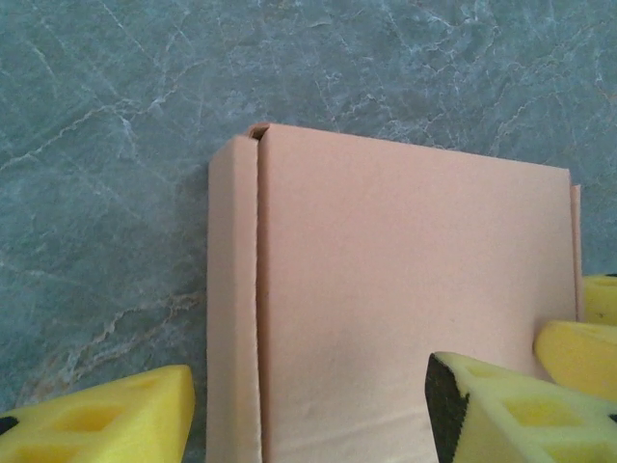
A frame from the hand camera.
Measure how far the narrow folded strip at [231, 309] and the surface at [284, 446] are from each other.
1.5 inches.
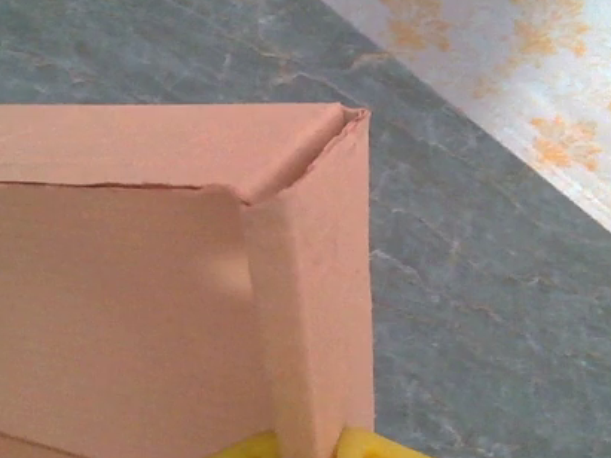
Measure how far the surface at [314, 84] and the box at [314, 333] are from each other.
14.0 inches.
